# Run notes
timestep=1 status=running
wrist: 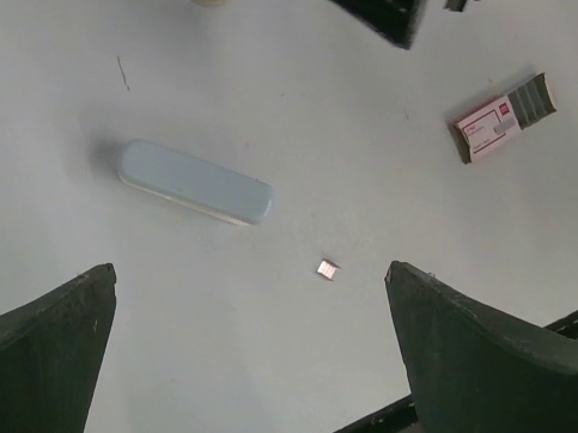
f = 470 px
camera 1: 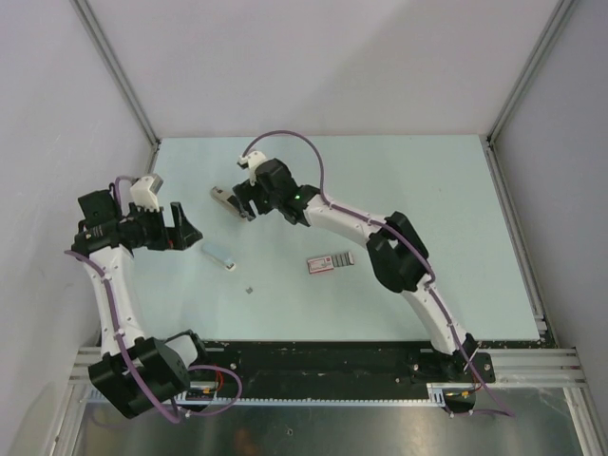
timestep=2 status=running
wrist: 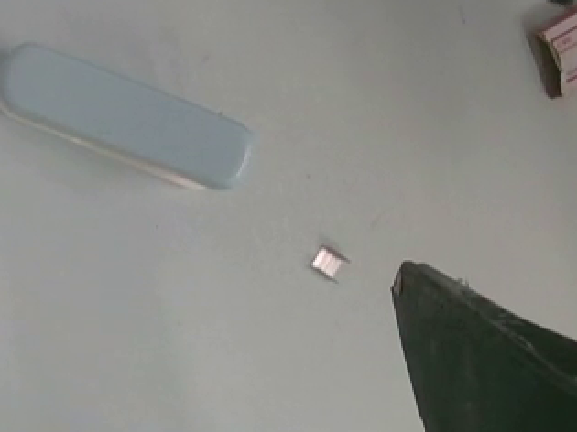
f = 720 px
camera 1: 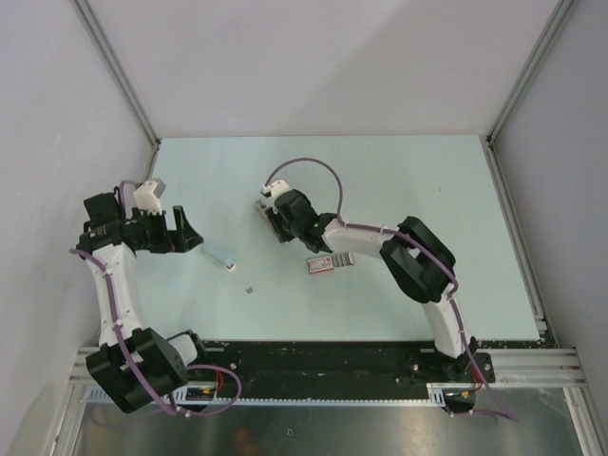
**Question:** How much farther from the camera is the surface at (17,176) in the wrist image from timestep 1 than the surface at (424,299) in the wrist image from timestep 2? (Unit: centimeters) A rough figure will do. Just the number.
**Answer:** 16

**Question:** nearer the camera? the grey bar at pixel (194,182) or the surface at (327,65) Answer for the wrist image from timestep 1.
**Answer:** grey bar at pixel (194,182)

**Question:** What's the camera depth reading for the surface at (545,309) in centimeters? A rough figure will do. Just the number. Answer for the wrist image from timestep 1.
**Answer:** 48

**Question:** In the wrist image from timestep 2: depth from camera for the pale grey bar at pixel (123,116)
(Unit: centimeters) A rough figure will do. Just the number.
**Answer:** 27

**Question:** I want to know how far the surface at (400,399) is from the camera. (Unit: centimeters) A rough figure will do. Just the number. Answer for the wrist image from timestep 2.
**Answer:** 40

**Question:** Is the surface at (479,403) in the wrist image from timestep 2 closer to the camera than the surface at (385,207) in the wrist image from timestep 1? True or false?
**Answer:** true

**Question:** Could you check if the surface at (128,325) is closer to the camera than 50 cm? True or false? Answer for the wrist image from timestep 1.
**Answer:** true

